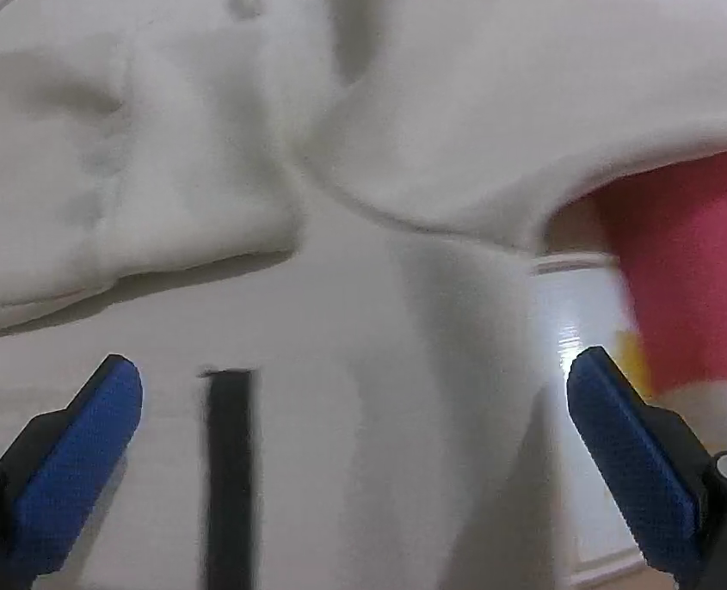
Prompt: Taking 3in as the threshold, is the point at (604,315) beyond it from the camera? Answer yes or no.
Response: yes

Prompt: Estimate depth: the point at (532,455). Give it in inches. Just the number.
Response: 5.2

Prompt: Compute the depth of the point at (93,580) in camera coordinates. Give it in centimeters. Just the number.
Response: 12.4

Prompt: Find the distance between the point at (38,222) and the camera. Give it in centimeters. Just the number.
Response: 15.4

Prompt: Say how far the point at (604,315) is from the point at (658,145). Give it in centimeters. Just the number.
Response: 5.5

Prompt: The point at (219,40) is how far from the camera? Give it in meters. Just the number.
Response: 0.184

